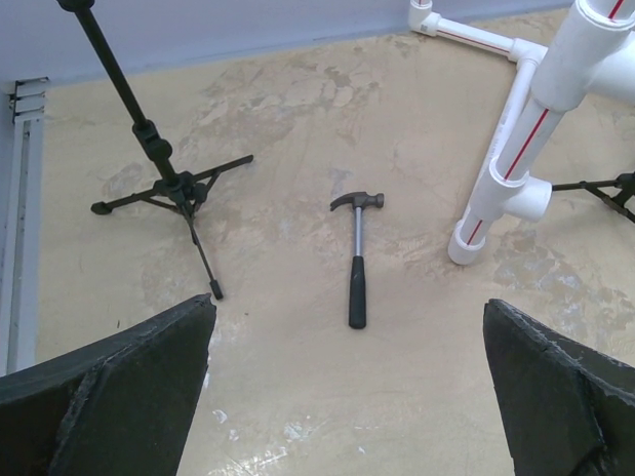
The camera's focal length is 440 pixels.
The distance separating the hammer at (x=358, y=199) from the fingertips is 387 millimeters.
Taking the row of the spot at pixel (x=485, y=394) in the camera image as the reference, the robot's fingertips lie above it.
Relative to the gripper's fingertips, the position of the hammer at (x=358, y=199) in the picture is higher.
